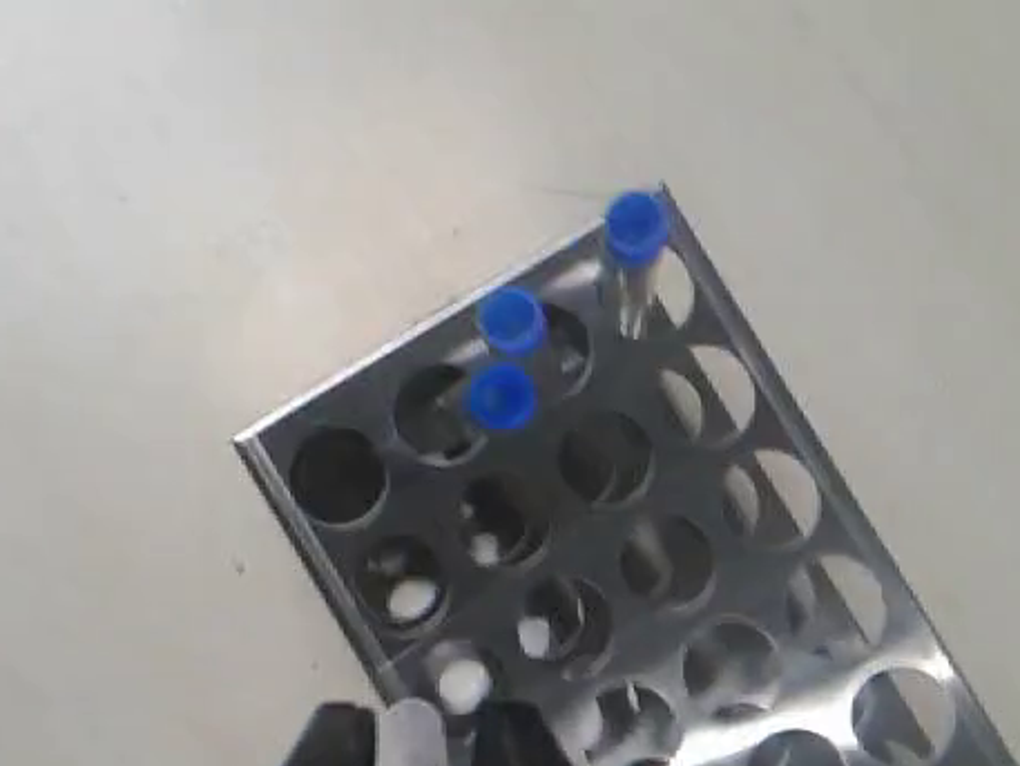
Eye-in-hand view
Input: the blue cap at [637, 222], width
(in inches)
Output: Around 0.5 in across.
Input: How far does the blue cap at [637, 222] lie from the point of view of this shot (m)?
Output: Maybe 0.206 m.
